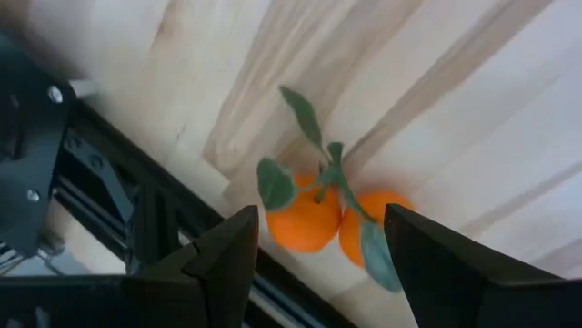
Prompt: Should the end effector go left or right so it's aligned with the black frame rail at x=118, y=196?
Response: Left.

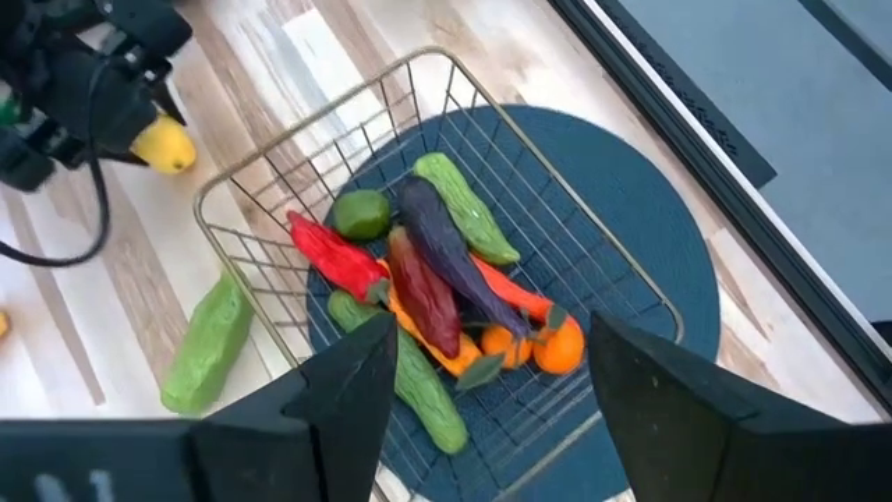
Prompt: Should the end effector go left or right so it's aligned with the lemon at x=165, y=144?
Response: Left.

